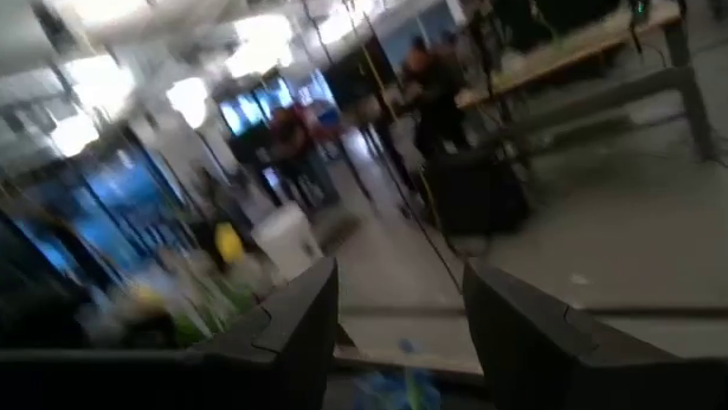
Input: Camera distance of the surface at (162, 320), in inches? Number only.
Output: 15.6
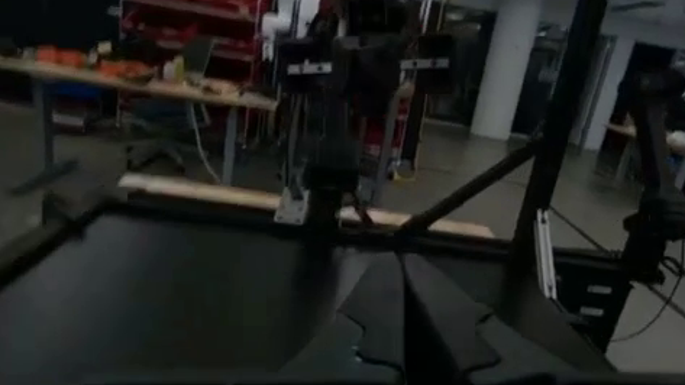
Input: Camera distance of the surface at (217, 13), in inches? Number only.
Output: 161.2
